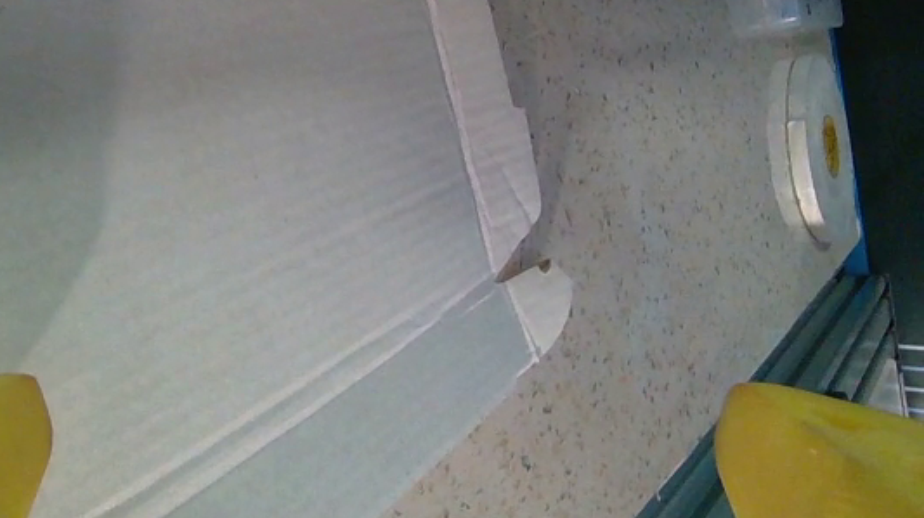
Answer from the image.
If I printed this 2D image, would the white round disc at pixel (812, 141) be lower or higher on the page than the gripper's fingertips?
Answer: Higher.
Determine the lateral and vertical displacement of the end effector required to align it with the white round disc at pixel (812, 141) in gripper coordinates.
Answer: 26.0 centimeters right, 9.4 centimeters down.
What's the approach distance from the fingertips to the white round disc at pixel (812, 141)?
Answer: About 30.4 centimeters.
